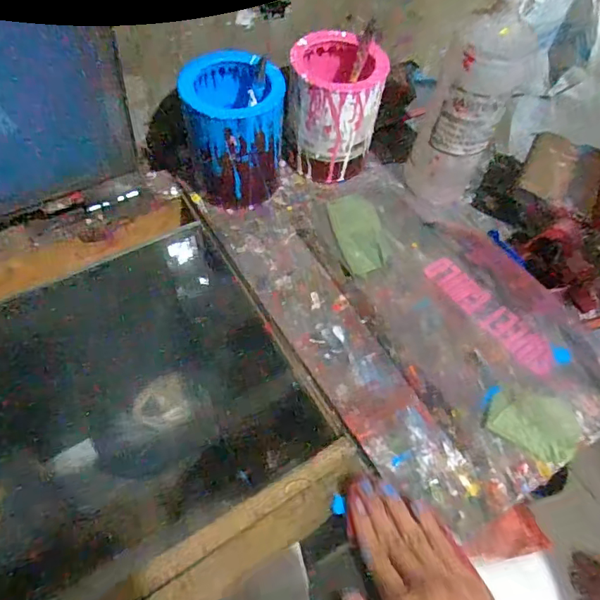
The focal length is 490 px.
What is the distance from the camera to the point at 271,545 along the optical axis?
41.8cm

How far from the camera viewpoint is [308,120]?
1.872 ft

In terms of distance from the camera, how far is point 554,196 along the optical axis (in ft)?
1.842

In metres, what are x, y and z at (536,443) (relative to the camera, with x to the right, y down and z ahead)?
(0.225, 0.136, 0.466)

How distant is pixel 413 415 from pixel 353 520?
0.117m

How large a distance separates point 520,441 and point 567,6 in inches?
31.75

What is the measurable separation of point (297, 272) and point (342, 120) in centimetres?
17.8

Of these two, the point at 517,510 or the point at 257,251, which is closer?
the point at 257,251

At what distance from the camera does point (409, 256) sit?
57.1 cm

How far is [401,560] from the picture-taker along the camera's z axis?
39.0 cm

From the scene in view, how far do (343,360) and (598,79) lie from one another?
0.775 meters

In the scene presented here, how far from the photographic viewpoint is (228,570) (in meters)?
0.403

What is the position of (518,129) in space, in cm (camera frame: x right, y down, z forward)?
(36.8, -28.6, 82.7)

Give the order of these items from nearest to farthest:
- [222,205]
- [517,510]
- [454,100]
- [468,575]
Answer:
[468,575] < [454,100] < [222,205] < [517,510]

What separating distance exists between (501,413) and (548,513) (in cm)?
75.0

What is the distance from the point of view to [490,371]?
20.03 inches

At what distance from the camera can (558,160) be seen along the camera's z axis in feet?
1.904

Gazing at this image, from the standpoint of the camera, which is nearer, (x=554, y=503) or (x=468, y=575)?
(x=468, y=575)

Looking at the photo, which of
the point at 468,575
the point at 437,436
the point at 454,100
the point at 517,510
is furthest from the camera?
the point at 517,510

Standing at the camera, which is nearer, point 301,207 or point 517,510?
point 301,207

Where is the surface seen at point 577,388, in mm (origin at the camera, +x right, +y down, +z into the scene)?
(284, 90, 503)

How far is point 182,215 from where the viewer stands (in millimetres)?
663

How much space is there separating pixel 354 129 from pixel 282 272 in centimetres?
18.7
